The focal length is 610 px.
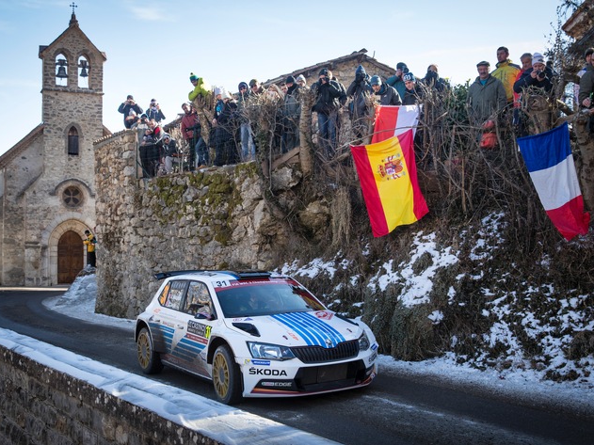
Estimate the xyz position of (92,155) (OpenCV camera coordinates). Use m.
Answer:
(-13.97, -4.57, 42.07)

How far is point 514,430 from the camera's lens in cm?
599

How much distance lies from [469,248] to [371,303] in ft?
6.52

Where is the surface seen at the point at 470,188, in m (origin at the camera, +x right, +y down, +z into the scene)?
(3.13, -0.61, 10.98)

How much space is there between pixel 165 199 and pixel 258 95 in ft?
16.6

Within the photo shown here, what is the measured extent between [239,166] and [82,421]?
383 inches

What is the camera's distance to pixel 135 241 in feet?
64.4

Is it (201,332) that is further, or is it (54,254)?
(54,254)

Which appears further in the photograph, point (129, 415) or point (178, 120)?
point (178, 120)

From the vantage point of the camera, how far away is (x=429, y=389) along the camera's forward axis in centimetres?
790

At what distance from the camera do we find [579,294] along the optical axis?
28.0 feet

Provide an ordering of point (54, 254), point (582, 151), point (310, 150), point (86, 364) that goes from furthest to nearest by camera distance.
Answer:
point (54, 254) → point (310, 150) → point (582, 151) → point (86, 364)

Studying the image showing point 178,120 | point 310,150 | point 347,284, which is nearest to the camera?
point 347,284

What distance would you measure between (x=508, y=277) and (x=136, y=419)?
633 centimetres

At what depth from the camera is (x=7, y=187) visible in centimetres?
4110

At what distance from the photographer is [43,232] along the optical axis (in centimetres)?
4092

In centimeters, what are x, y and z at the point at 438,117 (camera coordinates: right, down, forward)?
(272, -203, 1171)

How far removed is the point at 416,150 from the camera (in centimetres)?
1230

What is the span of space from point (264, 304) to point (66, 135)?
3790cm

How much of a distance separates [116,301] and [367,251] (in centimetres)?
1137

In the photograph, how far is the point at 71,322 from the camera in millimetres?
18390

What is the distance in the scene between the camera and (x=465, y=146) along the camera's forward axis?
11.4 metres

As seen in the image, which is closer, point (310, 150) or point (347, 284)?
point (347, 284)
